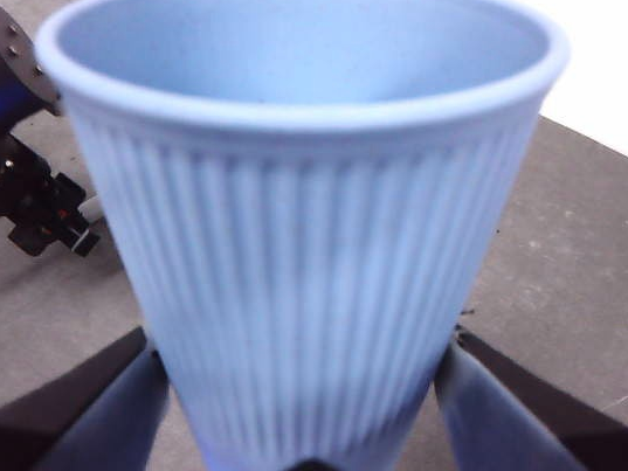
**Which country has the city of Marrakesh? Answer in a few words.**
Morocco

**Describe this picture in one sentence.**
A light blue ribbed cup is held between two gripper fingers above a grey surface, with part of a dark mechanical device visible at the left.

**Estimate depth: the spot at pixel (6, 66). Measure in millimetres.**
285 millimeters

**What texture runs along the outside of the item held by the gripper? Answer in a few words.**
Vertical ridges

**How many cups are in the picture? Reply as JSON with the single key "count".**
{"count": 1}

**Less than 600 millimeters between the lens and the spot at pixel (623, 343)?**
yep

**Depth-wise, how much farther is the spot at pixel (13, 388) than the cup at (306, 229), in millimetres?**
312 millimeters

**What's the distance to the spot at pixel (53, 386) from the camera position, in millimetres?**
90 millimeters

